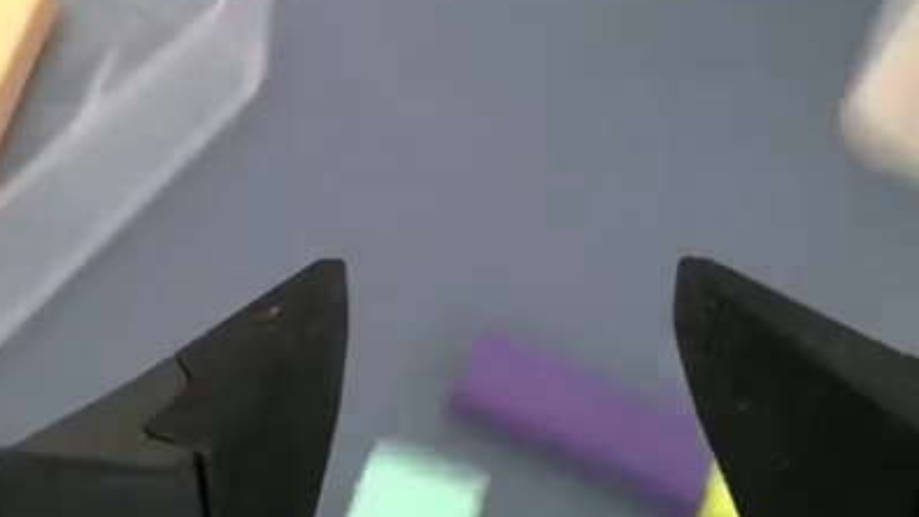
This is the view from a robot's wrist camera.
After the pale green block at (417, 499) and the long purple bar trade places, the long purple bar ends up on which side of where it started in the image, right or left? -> left
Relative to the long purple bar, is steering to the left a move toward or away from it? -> away from
